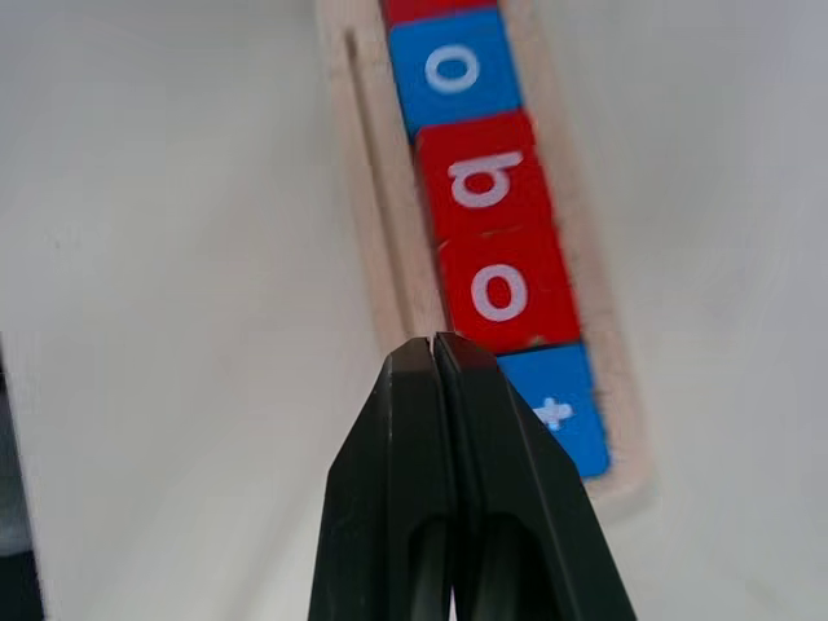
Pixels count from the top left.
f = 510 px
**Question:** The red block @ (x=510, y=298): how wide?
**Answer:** Roughly 0.029 m.

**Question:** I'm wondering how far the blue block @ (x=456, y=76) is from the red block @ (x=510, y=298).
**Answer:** That's roughly 0.058 m.

